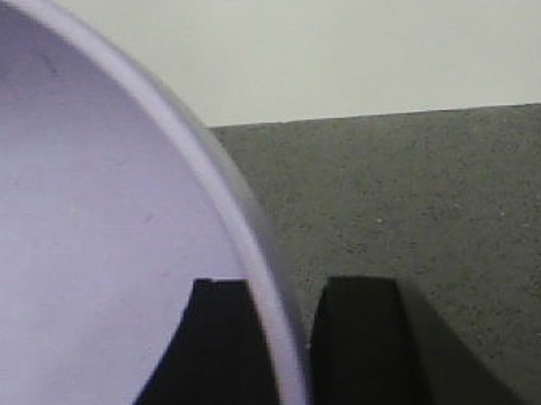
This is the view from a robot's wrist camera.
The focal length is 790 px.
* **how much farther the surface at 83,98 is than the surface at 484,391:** 5.2 cm
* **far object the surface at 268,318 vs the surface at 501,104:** the surface at 501,104
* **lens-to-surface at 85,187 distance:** 14.9 cm
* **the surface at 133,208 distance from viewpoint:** 14.6 cm
